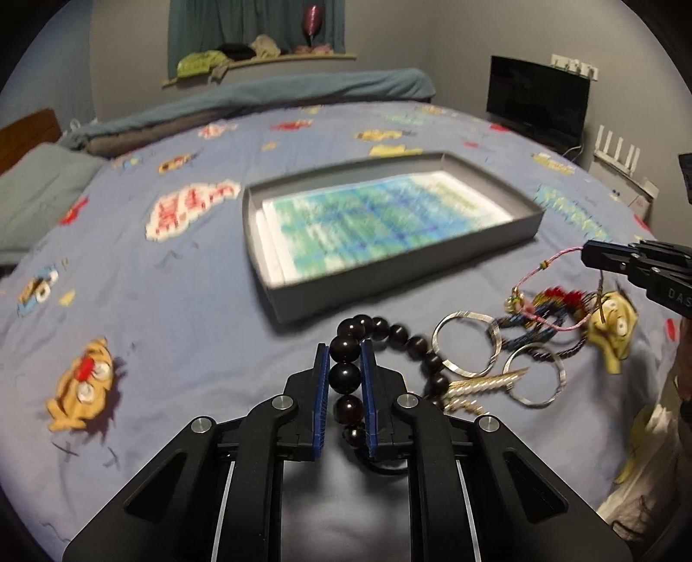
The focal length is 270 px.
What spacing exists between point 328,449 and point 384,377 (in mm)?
69

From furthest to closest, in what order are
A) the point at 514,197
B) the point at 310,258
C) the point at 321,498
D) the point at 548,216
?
the point at 548,216 > the point at 514,197 > the point at 310,258 > the point at 321,498

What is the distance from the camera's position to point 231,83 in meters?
1.52

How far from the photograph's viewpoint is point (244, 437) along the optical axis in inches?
2.29

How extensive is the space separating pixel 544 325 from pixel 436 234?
0.14m

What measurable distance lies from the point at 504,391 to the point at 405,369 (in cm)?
7.0

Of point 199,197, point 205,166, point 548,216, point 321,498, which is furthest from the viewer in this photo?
point 205,166

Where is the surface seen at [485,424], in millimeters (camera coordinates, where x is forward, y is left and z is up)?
(61, -40, -40)

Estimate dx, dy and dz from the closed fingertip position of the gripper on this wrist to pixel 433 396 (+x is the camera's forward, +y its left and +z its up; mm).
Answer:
(7, -51, -29)

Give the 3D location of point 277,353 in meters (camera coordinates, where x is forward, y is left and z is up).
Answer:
(0.169, 0.045, -0.045)

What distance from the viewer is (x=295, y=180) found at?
12.01 inches

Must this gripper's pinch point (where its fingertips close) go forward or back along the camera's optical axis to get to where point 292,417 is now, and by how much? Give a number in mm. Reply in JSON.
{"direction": "back", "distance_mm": 59}

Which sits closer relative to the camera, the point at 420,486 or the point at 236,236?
the point at 420,486

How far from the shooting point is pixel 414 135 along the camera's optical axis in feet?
1.78

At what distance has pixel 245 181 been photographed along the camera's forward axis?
37.1 cm

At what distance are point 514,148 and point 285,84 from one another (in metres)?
0.94

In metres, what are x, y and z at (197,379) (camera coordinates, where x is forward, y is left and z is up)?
(0.150, 0.099, -0.063)

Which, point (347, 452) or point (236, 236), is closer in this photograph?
point (347, 452)

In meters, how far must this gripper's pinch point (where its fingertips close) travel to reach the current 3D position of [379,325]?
0.04

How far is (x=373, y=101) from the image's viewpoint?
100.0cm

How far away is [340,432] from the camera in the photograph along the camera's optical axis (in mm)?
131

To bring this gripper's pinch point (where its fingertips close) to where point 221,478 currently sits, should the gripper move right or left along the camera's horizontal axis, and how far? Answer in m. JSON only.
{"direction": "left", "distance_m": 0.035}

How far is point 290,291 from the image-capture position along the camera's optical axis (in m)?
0.16

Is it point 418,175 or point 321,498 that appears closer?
point 321,498

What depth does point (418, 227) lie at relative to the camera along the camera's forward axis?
0.26 meters

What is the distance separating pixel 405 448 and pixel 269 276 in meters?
0.18

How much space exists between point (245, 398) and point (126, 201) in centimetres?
49.5
